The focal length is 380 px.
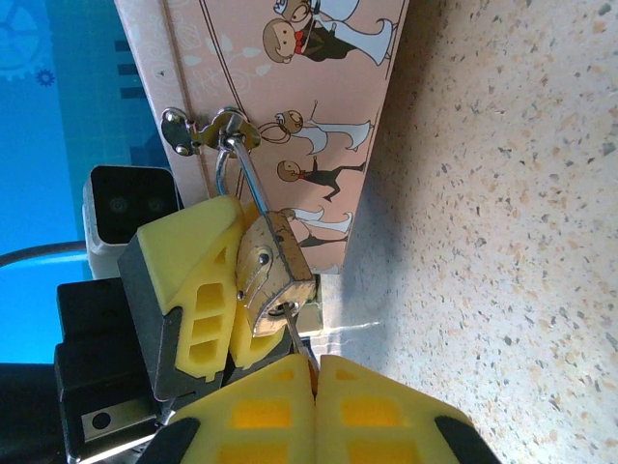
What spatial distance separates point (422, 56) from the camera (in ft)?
0.571

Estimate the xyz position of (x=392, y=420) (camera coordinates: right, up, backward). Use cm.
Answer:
(1.6, -3.5, -7.1)

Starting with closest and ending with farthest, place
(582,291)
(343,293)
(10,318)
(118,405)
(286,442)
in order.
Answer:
(286,442) → (582,291) → (118,405) → (343,293) → (10,318)

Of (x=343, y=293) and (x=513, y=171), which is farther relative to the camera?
(x=343, y=293)

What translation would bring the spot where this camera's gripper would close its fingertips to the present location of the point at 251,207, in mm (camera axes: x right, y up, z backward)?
(-20, 44, -28)

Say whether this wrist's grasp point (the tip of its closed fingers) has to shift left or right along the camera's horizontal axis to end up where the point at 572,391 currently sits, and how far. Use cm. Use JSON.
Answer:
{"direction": "right", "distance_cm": 7.4}

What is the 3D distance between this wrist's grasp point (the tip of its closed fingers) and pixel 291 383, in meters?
0.018

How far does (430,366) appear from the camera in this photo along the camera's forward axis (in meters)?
0.200

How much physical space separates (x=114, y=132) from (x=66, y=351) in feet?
2.179

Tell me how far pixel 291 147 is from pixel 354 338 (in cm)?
24.9

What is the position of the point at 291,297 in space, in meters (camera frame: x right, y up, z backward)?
(-0.005, -0.017, -0.104)

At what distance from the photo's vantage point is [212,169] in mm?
157

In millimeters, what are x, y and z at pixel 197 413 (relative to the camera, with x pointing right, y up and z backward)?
(-20, -31, -66)

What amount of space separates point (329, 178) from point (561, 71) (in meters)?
0.096

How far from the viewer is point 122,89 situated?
700 millimetres

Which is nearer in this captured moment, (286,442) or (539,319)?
(286,442)

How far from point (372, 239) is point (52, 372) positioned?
0.209 m

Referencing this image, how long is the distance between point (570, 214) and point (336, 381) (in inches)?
3.10

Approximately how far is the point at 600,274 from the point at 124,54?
81.2cm

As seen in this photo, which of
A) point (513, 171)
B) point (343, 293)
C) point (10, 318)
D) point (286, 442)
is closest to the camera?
point (286, 442)

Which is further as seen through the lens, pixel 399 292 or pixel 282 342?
pixel 399 292

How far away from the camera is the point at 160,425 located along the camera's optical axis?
147 millimetres

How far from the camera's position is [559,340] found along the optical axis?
11.0 cm

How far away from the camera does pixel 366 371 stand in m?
0.081

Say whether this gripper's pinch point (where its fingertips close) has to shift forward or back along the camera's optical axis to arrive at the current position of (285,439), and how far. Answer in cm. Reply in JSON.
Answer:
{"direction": "back", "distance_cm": 3.4}

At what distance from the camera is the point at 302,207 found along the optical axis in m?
0.187

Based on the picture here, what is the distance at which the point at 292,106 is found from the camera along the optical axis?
5.61 inches
